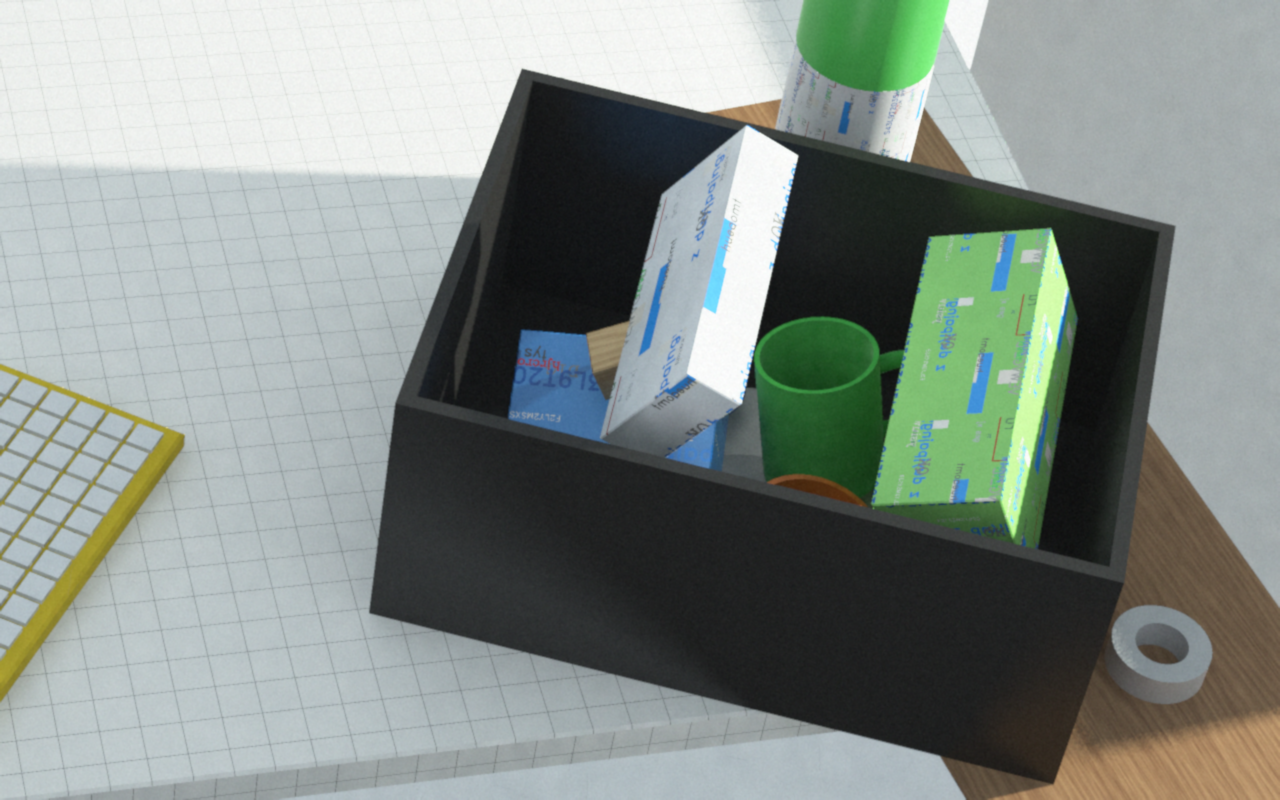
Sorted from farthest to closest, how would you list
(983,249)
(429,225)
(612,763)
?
(612,763) > (429,225) > (983,249)

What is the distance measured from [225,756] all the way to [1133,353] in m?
0.574

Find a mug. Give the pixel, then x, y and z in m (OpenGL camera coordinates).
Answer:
[822, 402], at (0.104, -0.001, -1.988)

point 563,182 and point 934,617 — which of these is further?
point 563,182

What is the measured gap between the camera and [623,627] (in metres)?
1.946

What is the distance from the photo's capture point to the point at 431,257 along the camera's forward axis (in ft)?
7.229

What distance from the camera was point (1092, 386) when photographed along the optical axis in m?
2.145

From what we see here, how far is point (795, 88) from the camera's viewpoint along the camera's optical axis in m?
2.165

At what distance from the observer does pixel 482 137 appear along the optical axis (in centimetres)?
229.3

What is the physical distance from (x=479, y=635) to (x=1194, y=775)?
0.415 m

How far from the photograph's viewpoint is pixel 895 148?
2.177m

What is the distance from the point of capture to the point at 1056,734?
76.12 inches

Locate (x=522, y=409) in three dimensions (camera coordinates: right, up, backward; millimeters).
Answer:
(-67, -5, -1994)

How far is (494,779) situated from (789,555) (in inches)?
50.90

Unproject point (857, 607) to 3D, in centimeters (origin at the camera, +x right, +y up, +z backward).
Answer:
(11.9, -11.3, -189.7)

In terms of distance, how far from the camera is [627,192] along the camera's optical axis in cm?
211.6

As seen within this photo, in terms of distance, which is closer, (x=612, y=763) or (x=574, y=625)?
(x=574, y=625)

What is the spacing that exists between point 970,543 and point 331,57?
687mm
